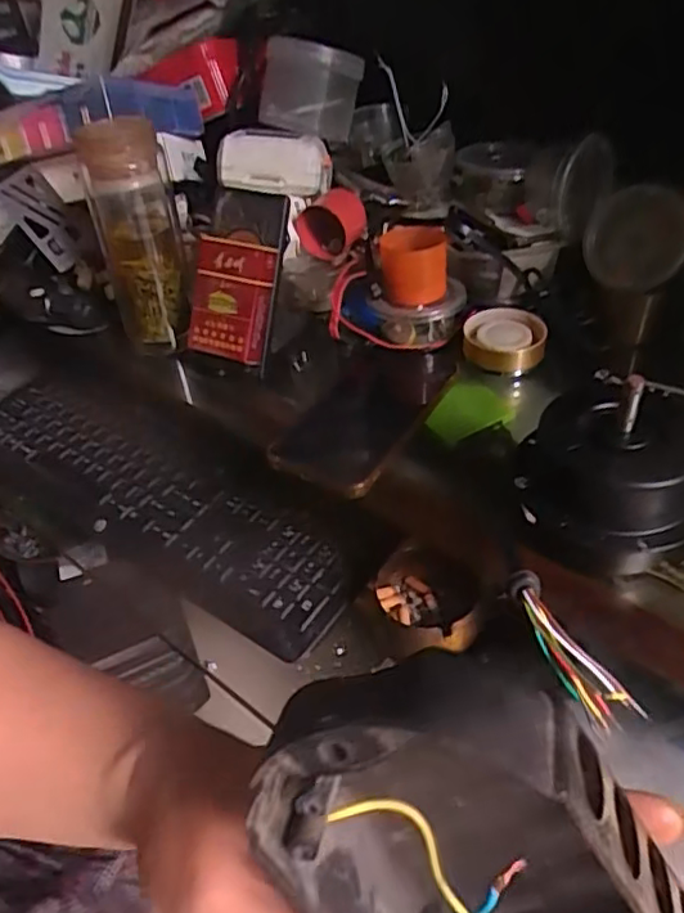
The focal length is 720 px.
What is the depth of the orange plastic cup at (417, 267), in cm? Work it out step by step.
Endpoints: (412, 226), (412, 308)
Real span: about 6.5 cm
Apparent span = 308 - 226 = 82 px
Distance from the camera = focal length * real span / apparent span = 720 * 6.5 / 82 = 57.1 cm
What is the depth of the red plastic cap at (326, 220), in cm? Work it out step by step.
Endpoints: (304, 251), (359, 196)
Real span: about 6.3 cm
Apparent span = sqrt((359 - 304)^2 + (251 - 196)^2) = 78 px
Distance from the camera = focal length * real span / apparent span = 720 * 6.3 / 78 = 58.2 cm
